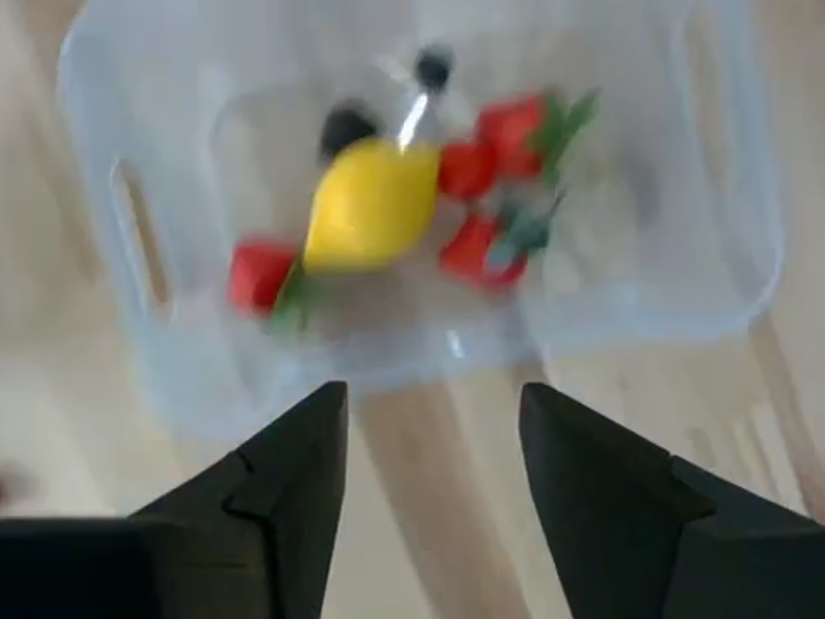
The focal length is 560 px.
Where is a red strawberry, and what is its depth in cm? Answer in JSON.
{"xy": [265, 258], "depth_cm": 22.0}
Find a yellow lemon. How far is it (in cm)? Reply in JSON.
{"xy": [377, 189], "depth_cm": 20.1}
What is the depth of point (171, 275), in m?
0.25
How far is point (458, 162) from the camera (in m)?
0.21
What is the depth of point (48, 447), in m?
0.26
